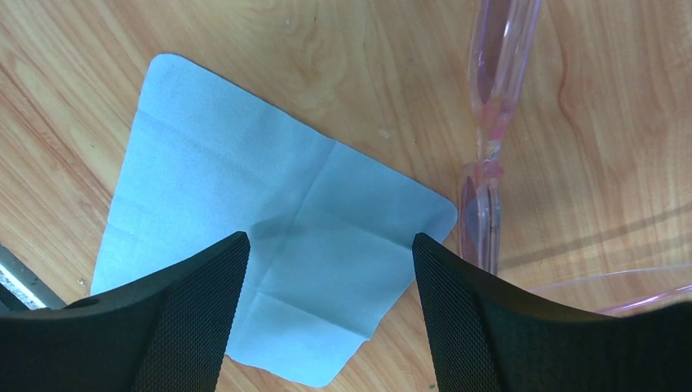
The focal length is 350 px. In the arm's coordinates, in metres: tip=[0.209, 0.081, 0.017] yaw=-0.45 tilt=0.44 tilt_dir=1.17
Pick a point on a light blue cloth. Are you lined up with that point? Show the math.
Light blue cloth: pixel (232, 169)
Going straight down, the gripper lands at: (329, 233)
Offset right in the picture ≈ -0.040 m
Offset up in the picture ≈ 0.030 m
Picture right, in the arm's axes = (cos(yaw), sin(yaw)) = (cos(-0.45), sin(-0.45)) = (0.900, -0.435)
Picture up, in the arm's axes = (-sin(yaw), cos(yaw)) = (0.435, 0.900)
Move = offset right × picture right + offset up × picture up = -0.040 × (0.900, -0.435) + 0.030 × (0.435, 0.900) = (-0.023, 0.044) m
New position = tip + move = (0.209, 0.081) + (-0.023, 0.044) = (0.186, 0.125) m
Distance to move = √((-0.023)² + 0.044²) = 0.050 m
Lined up (within 0.02 m)? 0.050 ≥ 0.02, so no
